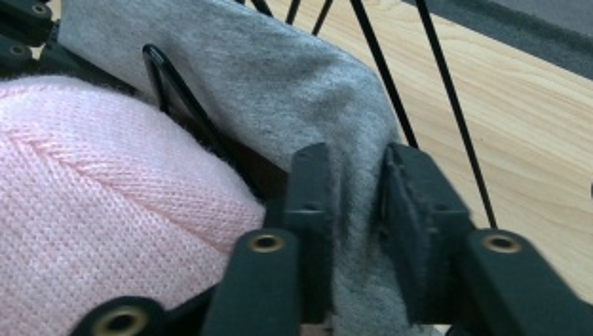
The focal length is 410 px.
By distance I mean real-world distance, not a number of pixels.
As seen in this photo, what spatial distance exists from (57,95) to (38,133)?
1.4 cm

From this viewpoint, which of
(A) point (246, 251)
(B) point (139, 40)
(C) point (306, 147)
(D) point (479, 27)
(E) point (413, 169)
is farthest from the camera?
(D) point (479, 27)

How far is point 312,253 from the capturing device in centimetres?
7.6

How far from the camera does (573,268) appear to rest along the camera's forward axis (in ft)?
0.75

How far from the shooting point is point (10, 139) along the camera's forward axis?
81 millimetres

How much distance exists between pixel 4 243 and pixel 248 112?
2.56 inches

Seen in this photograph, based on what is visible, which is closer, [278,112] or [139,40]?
[278,112]

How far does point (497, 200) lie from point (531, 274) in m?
0.22

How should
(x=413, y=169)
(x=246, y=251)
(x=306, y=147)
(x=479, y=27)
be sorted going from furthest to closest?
(x=479, y=27) → (x=306, y=147) → (x=413, y=169) → (x=246, y=251)

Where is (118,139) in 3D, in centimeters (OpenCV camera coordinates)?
(-3.8, -0.6, 9.0)

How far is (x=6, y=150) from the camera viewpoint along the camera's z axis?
0.264 ft

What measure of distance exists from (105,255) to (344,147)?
0.06 meters

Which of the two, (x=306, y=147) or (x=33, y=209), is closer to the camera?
(x=33, y=209)

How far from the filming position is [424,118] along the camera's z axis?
0.989 ft

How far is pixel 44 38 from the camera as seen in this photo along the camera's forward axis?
185mm

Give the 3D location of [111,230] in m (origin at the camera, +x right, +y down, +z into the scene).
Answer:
(-0.036, 0.012, 0.084)

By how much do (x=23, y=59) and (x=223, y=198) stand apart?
13.4cm

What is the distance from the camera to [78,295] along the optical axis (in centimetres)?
8.4

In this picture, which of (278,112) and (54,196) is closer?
(54,196)

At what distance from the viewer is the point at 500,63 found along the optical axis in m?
0.32

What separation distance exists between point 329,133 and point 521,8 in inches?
52.91

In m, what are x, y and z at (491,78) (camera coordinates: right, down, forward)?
(0.154, -0.070, 0.313)

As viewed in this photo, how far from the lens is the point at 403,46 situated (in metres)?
0.34
